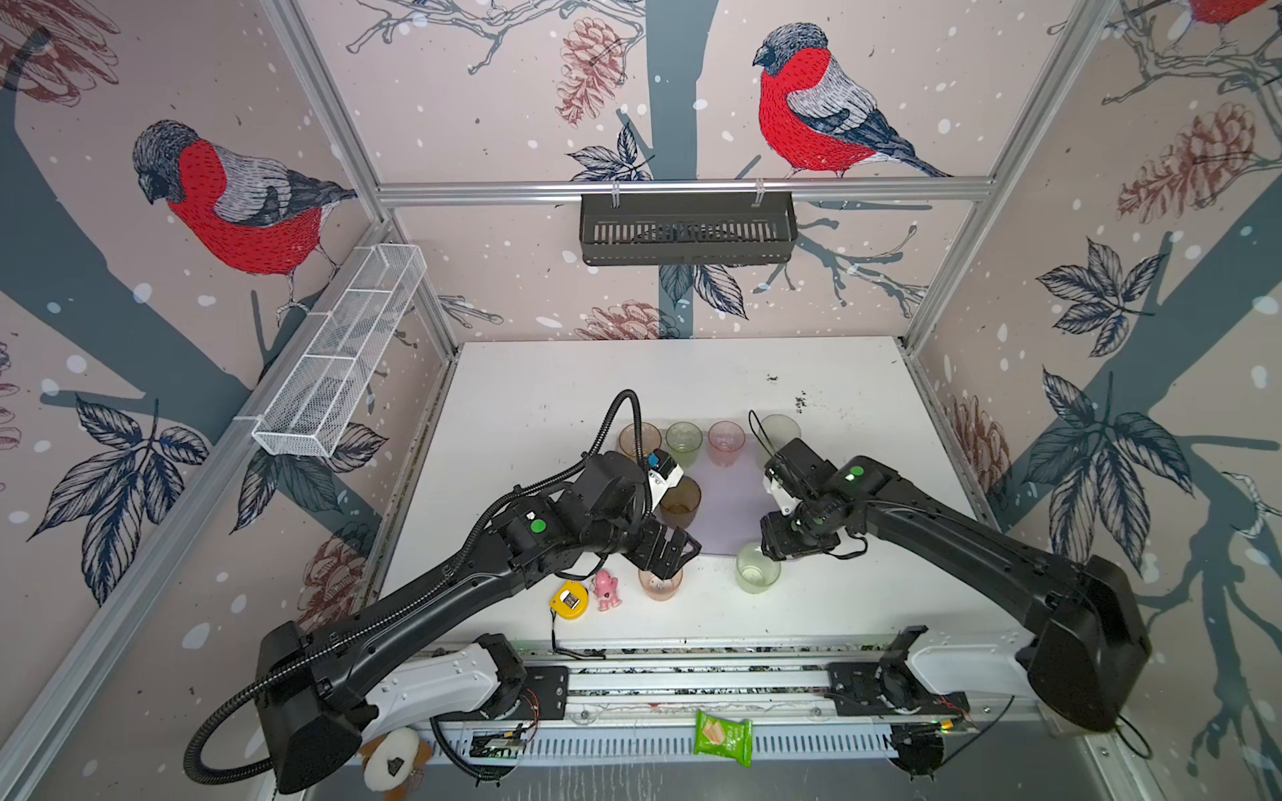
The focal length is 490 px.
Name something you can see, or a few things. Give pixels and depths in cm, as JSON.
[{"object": "pink clear glass", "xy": [726, 441], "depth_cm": 103.4}, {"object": "green snack packet", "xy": [714, 737], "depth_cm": 69.2}, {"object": "aluminium rail frame", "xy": [631, 700], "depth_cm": 73.6}]
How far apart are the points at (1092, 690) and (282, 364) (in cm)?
99.8
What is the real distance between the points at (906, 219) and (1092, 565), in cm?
79.1
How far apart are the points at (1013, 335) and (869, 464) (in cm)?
55.8
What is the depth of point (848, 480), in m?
0.58
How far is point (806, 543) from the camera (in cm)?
69.6
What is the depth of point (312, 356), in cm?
73.2
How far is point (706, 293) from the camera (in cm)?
117.0
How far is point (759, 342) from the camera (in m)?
1.25
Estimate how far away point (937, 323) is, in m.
1.18
